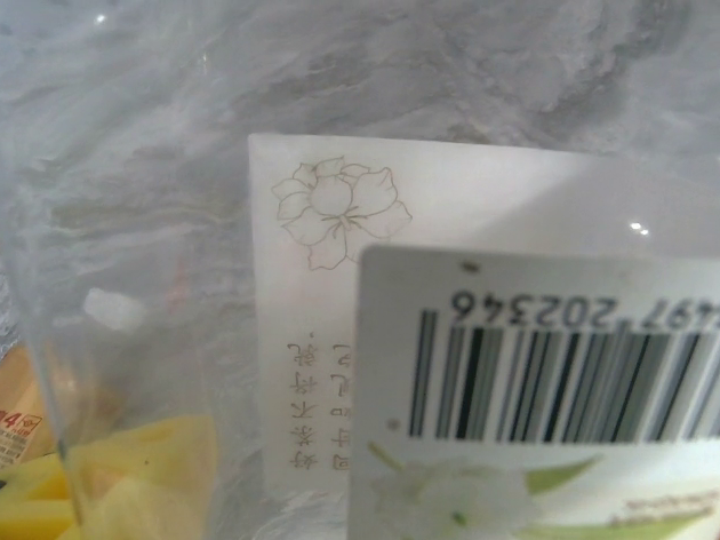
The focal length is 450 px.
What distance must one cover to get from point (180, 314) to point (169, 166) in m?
0.12

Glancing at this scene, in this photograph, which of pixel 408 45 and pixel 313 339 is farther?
pixel 408 45

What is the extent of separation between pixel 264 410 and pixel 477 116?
9.99 inches

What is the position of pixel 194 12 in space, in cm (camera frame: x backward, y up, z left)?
(-41.5, 23.9, 15.3)

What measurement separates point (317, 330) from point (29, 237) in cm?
22.3

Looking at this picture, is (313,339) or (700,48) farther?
(700,48)

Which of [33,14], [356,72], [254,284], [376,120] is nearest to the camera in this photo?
[254,284]

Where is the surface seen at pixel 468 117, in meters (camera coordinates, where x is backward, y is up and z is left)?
(-0.334, 0.114, -0.081)

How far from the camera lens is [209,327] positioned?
27.7cm

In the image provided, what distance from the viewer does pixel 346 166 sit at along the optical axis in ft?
1.04

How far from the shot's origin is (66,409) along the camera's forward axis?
0.835 ft

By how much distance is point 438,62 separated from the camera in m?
0.36

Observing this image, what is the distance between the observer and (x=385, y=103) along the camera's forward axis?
0.35 metres

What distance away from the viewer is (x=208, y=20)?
1.338 ft

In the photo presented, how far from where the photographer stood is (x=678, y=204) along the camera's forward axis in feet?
0.95

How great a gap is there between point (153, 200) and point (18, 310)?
0.11m

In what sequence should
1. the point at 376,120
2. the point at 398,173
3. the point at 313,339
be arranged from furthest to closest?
1. the point at 376,120
2. the point at 398,173
3. the point at 313,339

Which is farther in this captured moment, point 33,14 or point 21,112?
point 33,14

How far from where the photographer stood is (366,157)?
0.32m

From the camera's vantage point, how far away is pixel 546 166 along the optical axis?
310 millimetres

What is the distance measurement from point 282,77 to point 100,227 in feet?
0.60

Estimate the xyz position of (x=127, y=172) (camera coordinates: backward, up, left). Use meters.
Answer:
(-0.336, 0.073, 0.174)

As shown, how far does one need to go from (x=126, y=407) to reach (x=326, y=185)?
184mm
